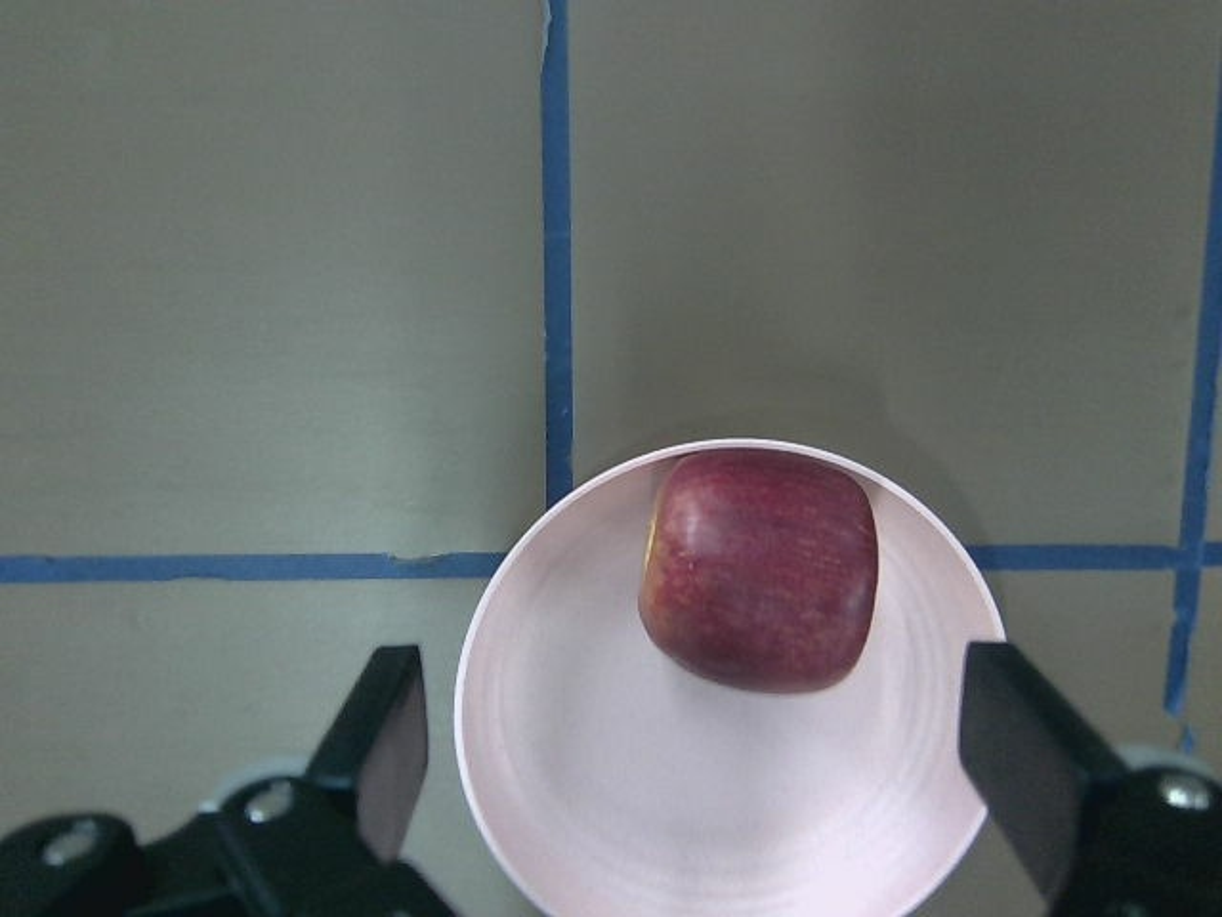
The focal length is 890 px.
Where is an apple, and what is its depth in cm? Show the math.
Pixel: (760, 554)
Edges: (744, 688), (777, 452)
Size in the image = √((777 − 744)² + (688 − 452)²) = 238 px
True size ≈ 7.4 cm
Depth = focal length × true size ÷ size in the image = 890 × 7.4 ÷ 238 = 27.7 cm
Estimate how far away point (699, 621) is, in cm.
26.1
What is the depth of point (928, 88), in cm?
31.5
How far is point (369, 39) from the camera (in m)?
0.31
